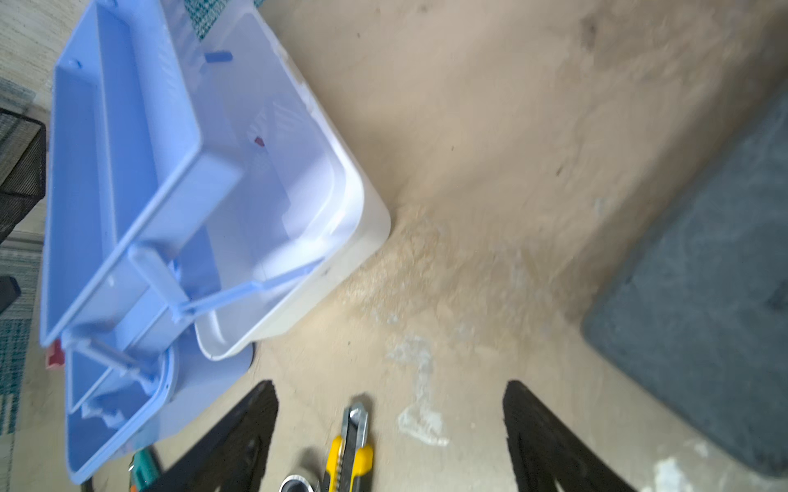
How much farther forward along the gripper's pointing direction is the flat grey pouch at (703,298) than the fingertips, in cm? A rough figure will do. 2 cm.
How deep is the yellow utility knife at (352,443) relative to the fingertips, in the gripper's pointing direction, in cm? A rough figure will do. 4 cm.
how far to strafe and how far to raise or lower to aim at the flat grey pouch at (703,298)
Report lengths in cm. A rough figure will do. Right by 11 cm, up by 3 cm.
how far left-right is the yellow utility knife at (352,443) relative to the hand
Report lengths in cm. A rough figure will do. Left by 2 cm.
